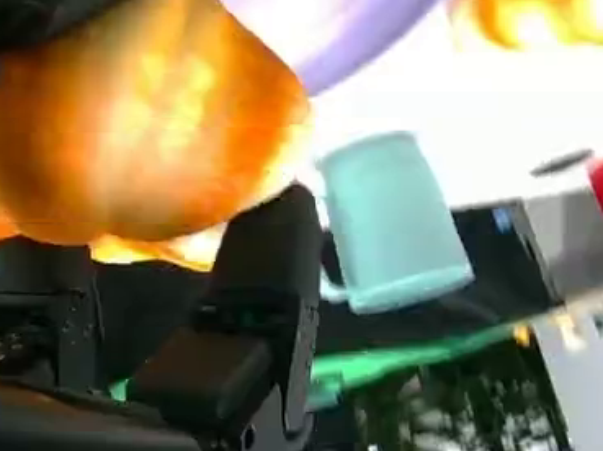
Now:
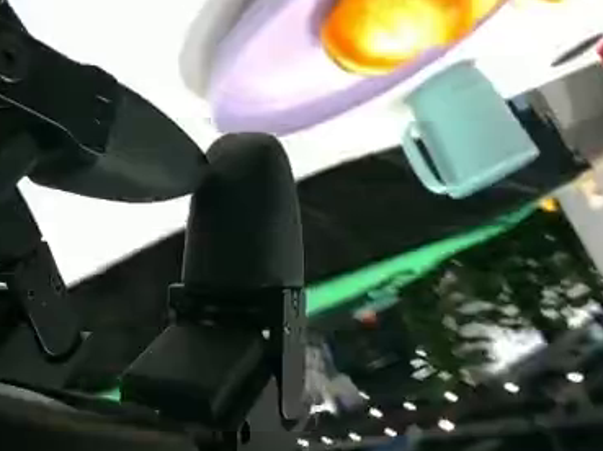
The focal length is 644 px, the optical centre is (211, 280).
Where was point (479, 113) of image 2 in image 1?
[407, 206]
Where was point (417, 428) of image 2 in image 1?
out of view
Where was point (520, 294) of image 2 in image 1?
[480, 416]
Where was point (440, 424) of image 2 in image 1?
out of view
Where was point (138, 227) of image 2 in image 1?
out of view
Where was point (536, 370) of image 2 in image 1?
out of view
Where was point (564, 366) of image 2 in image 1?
out of view
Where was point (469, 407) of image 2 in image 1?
out of view
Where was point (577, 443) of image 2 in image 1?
out of view
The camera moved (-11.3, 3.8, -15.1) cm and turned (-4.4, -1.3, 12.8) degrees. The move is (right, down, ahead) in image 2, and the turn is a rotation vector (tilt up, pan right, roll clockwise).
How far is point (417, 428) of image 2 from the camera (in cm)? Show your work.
Same point in image 1: out of view, so can't triangulate
Depth by eye ~ 486.0 cm
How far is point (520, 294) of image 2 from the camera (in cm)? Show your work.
Same point in image 1: (480, 416)
Lens distortion: small
With the camera's turn undone = (480, 416) rotated by (4.4, 1.3, -12.8) degrees = (513, 302)
Disparity in y = 302 - 294 = 8 px, too small to triangulate
Depth by eye ~ 425.9 cm
